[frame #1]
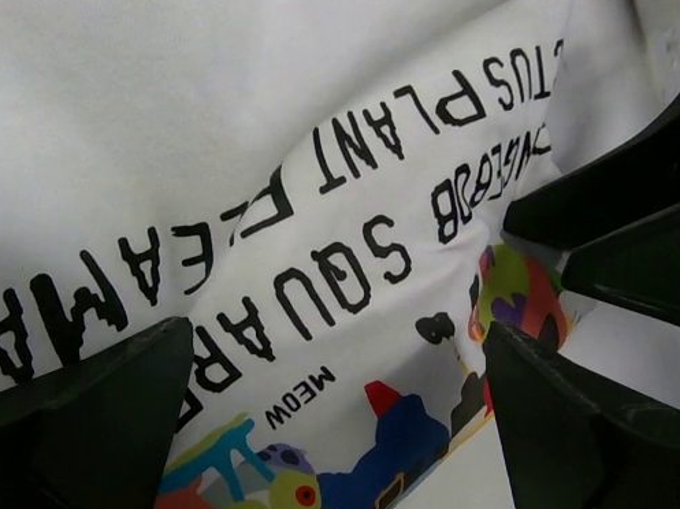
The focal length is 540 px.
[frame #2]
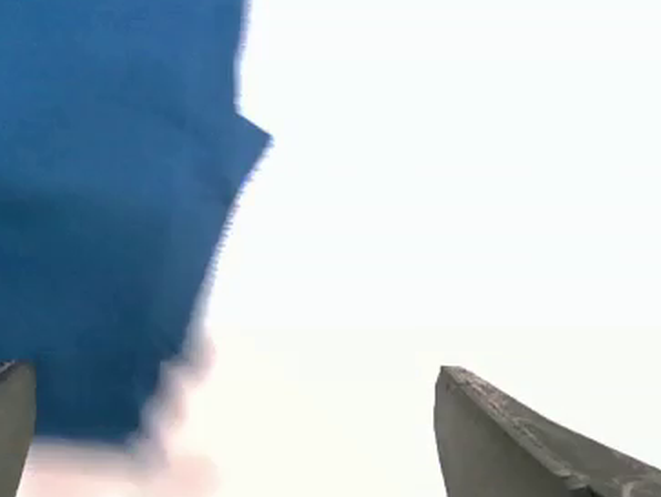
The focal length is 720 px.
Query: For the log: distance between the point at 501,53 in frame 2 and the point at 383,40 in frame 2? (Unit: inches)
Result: 1.8 inches.
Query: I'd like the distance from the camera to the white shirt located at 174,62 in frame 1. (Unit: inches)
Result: 5.5 inches.
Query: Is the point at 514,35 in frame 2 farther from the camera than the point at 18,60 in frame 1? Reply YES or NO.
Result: YES.
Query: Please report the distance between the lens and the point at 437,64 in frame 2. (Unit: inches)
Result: 10.5 inches.
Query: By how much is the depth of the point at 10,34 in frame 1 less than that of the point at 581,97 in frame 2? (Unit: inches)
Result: 6.2 inches.
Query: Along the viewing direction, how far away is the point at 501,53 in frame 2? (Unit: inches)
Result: 10.7 inches.
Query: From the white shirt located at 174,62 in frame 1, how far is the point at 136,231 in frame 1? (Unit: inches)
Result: 1.8 inches.
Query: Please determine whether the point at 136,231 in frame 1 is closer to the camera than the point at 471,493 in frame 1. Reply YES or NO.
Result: YES.
